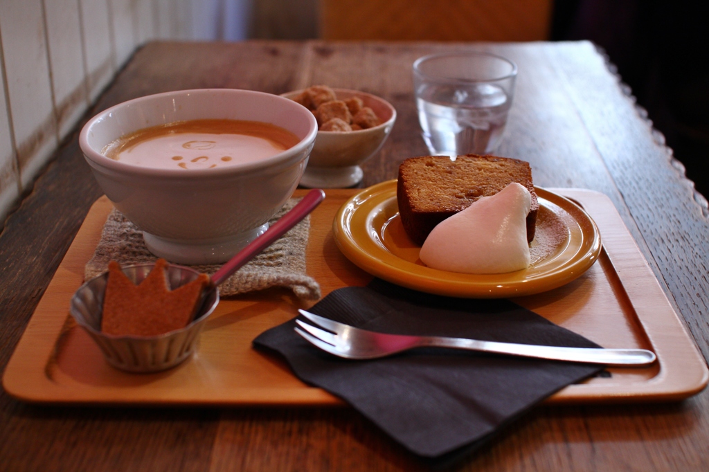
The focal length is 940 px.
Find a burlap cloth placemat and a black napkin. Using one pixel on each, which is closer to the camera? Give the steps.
Burlap cloth placemat: pixel (241, 282), depth ≈ 47.2 cm
Black napkin: pixel (433, 376), depth ≈ 41.4 cm
Compare the depths: 41.4 < 47.2
Closer to the camera: black napkin
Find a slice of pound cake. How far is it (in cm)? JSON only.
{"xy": [454, 187], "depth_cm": 55.0}
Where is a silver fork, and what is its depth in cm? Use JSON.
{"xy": [397, 344], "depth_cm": 42.8}
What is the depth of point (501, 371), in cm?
41.9
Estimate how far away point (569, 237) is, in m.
0.515
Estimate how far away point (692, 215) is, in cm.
58.9
